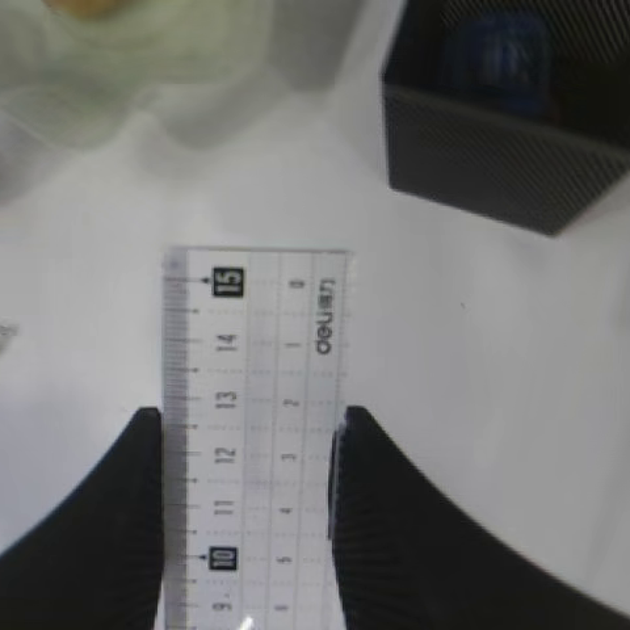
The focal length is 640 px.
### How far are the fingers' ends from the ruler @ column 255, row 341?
1.7 cm

